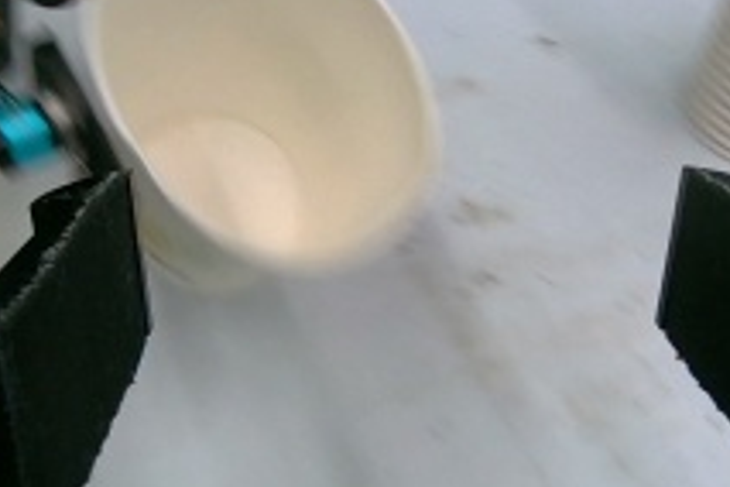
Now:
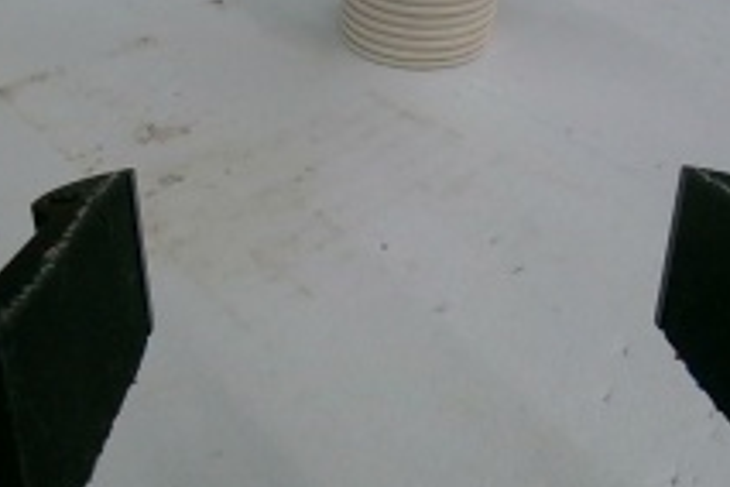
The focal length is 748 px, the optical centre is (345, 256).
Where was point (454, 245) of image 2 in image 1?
out of view
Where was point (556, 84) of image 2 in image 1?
out of view
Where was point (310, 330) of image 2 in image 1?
out of view
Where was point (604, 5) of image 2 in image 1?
out of view
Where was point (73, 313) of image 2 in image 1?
on the gripper
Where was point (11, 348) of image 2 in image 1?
on the gripper
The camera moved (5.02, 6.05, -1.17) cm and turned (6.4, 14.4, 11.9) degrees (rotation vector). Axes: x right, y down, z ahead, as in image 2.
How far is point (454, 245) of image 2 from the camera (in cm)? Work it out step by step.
Match in image 1: out of view, so can't triangulate
Depth ≈ 25.1 cm
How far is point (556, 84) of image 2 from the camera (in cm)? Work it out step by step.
Match in image 1: out of view, so can't triangulate
Depth ≈ 32.9 cm
